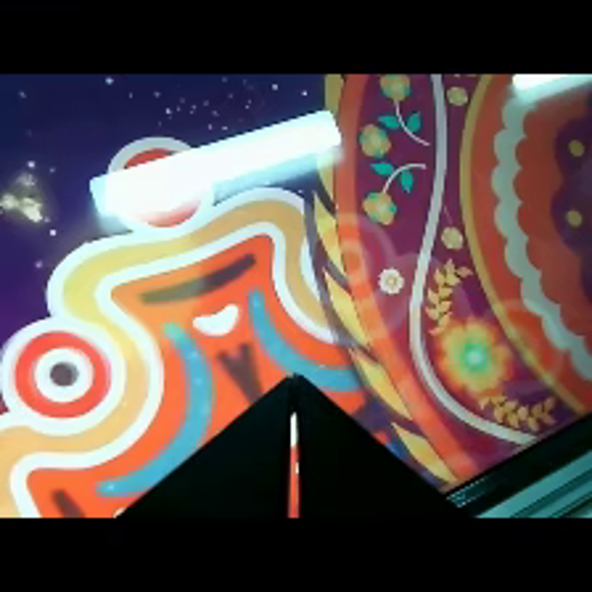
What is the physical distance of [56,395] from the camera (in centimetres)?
45.7

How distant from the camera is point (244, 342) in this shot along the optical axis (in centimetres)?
49.6

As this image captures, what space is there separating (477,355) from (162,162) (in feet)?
1.014

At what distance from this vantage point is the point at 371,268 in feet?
1.733

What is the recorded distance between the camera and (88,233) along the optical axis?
470mm

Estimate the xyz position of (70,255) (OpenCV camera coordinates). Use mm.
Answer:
(-151, -38, 466)

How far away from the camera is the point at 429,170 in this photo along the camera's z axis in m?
0.548

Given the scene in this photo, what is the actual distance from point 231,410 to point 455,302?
0.215 metres

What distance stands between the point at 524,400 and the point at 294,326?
221 mm

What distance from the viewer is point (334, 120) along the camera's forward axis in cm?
53.0

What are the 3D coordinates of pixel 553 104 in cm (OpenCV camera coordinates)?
(25.6, -18.7, 58.7)

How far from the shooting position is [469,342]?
0.548 metres

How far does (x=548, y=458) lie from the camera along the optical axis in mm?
560

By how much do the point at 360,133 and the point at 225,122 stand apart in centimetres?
11.5

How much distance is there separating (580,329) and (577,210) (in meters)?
0.110

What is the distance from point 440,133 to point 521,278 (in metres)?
0.148

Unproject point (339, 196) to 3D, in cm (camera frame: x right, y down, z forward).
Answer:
(5.2, -9.1, 52.5)

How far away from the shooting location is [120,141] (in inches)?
18.91
